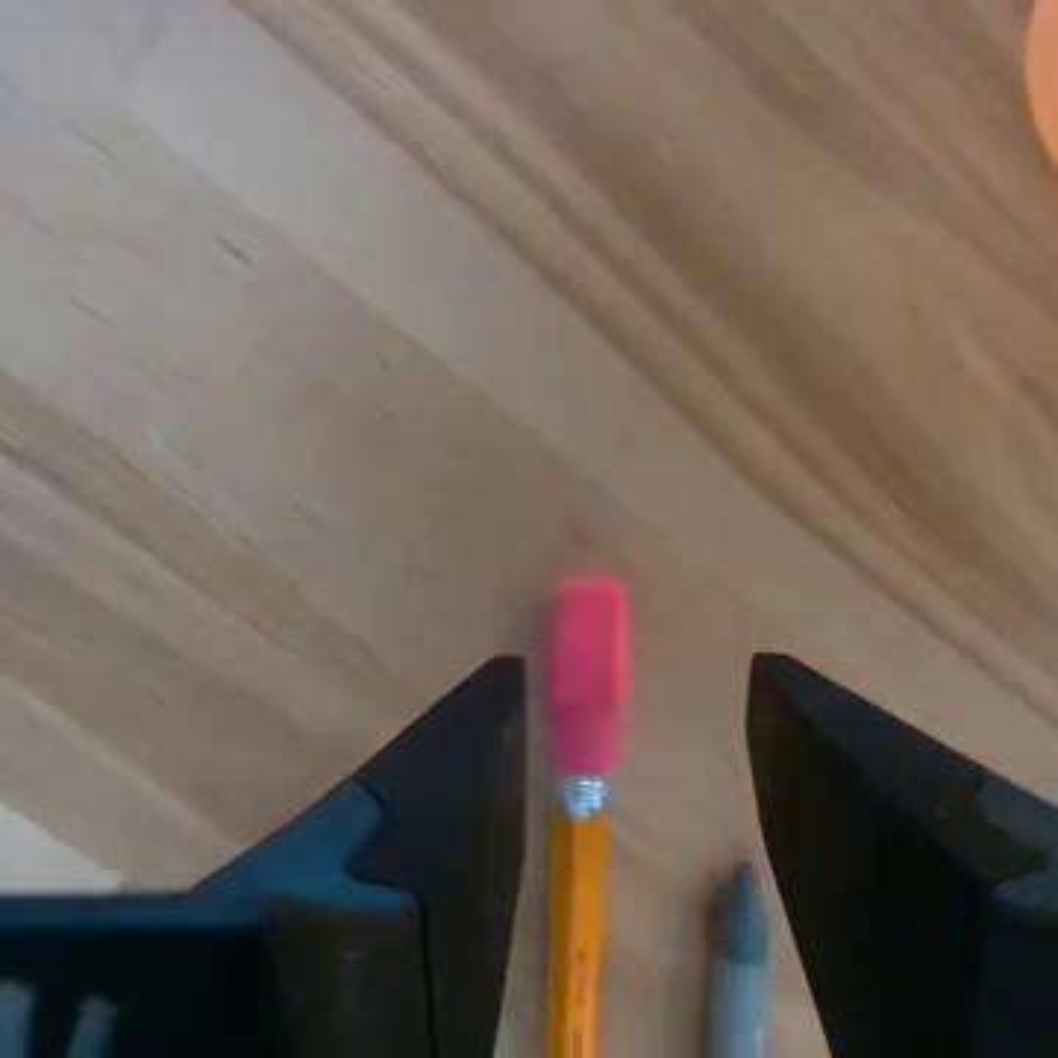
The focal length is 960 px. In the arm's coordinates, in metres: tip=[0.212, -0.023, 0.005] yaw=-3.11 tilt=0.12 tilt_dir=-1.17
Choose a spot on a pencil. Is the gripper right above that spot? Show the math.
Pencil: at (580, 771)
Where the gripper would land: (644, 631)
Gap right in the image: about -0.008 m
Gap up in the image: about -0.019 m
Image right, in the arm's axes = (cos(yaw), sin(yaw)) = (cos(-3.11), sin(-3.11)) = (-1.000, -0.032)
Image up, in the arm's axes = (-sin(yaw), cos(yaw)) = (0.032, -1.000)
Move = gap right * image right + gap up * image up = -0.008 * (-1.000, -0.032) + (-0.019) * (0.032, -1.000) = (0.007, 0.019) m
Goal = tip + move = (0.212, -0.023) + (0.007, 0.019) = (0.219, -0.004) m
Length of the move = sqrt(0.007^2 + 0.019^2) = 0.02025 m
Lined up (within 0.02 m)? 0.02025 >= 0.02, so no
